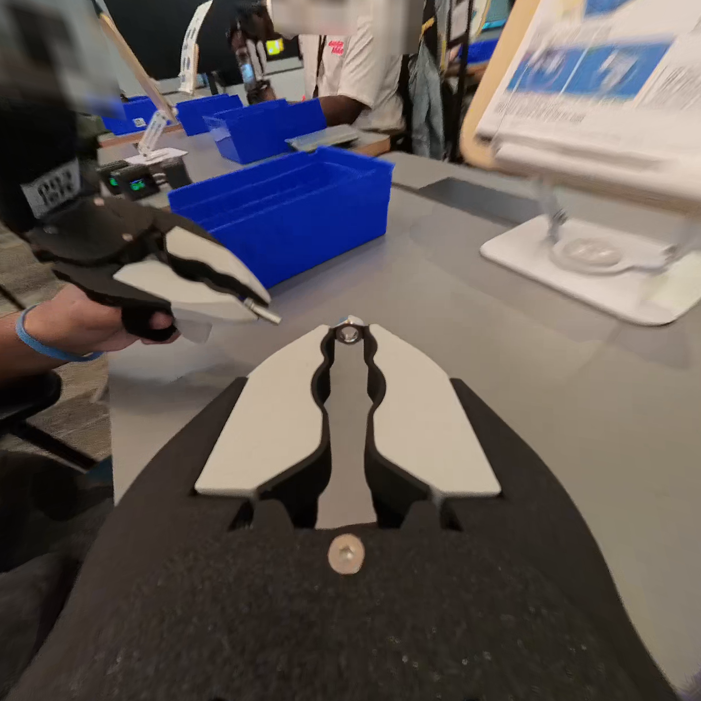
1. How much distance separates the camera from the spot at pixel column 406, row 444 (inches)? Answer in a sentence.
I'd estimate 3in.
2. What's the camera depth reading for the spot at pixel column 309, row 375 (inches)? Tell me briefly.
4in or so.
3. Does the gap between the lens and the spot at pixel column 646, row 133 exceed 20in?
No.
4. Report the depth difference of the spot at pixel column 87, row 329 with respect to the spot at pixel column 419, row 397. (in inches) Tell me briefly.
About 6in further away.
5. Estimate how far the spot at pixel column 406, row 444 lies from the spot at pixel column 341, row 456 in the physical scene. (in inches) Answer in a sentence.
It's about 7in.
